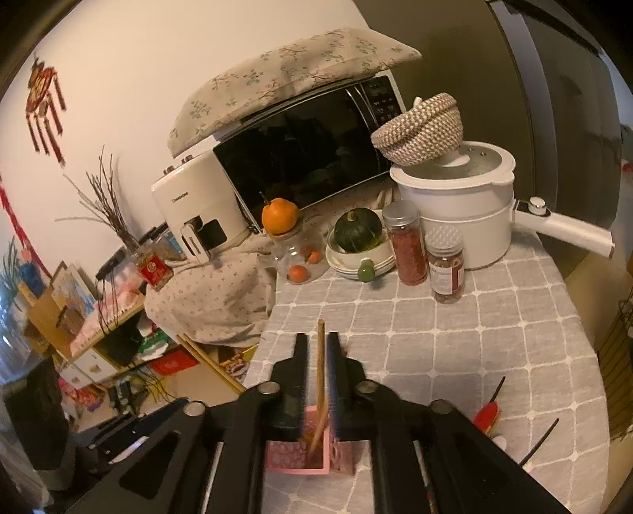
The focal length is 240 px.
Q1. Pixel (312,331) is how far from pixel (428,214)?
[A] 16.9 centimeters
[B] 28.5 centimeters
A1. [B]

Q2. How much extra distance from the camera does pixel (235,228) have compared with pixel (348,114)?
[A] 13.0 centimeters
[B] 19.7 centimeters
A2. [B]

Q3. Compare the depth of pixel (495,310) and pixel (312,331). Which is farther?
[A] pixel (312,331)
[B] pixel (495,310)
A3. [A]

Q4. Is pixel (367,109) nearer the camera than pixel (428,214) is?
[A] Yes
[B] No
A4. [B]

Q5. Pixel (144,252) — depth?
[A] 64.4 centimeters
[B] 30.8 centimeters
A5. [A]

